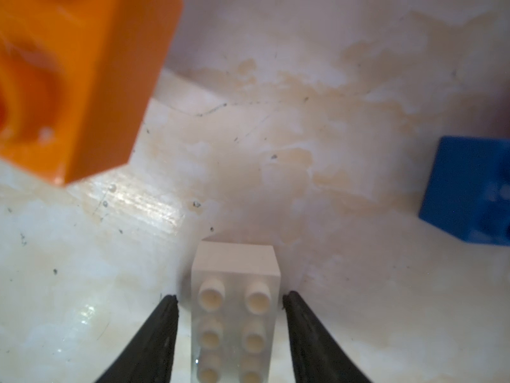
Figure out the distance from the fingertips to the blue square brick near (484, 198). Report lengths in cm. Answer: Approximately 9.7 centimeters.
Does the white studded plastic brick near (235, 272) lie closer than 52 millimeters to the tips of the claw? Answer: yes
